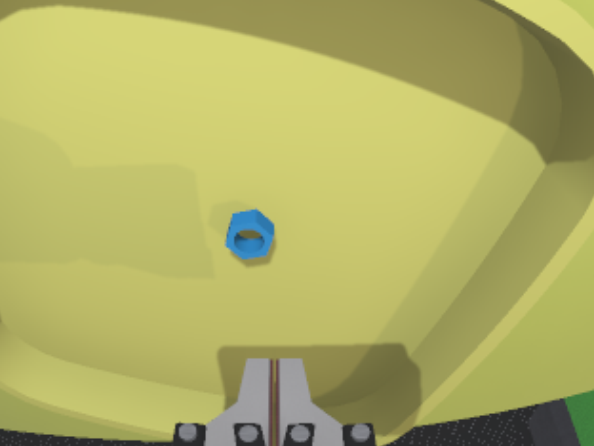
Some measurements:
The tray at [208, 103] lies at a distance from the nut at [250, 244] of about 0.045 m.
As for the nut at [250, 244] and pixel [4, 406], the farther away is pixel [4, 406].
As for the tray at [208, 103] and pixel [244, 324], the farther away is pixel [244, 324].
